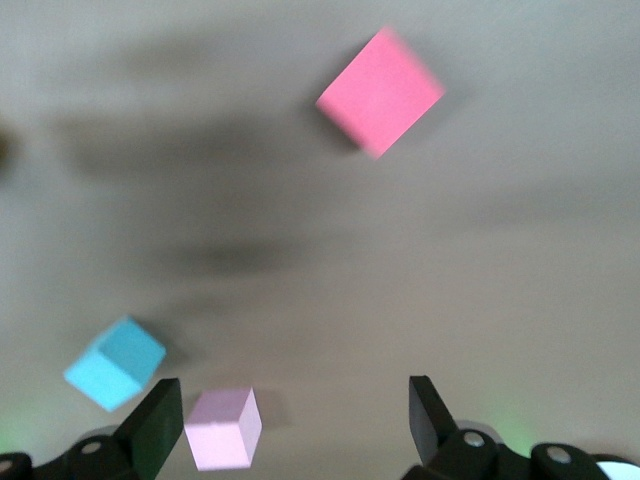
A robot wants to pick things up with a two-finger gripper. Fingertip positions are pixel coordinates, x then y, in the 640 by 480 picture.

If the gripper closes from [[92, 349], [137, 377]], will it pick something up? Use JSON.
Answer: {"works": false, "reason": "too_narrow"}

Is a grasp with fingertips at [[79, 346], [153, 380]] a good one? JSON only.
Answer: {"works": true}

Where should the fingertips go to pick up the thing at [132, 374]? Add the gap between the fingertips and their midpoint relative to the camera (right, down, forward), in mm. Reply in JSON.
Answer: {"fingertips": [[87, 334], [149, 384]], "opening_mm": 84, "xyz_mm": [-216, 126, 408]}

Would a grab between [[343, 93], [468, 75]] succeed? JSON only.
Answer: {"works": false, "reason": "finger_hits_object"}

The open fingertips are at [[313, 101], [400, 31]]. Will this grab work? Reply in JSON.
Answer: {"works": true}

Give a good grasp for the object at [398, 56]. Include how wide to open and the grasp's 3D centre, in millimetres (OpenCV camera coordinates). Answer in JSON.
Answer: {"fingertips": [[338, 51], [414, 131]], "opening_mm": 81, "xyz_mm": [41, -110, 285]}

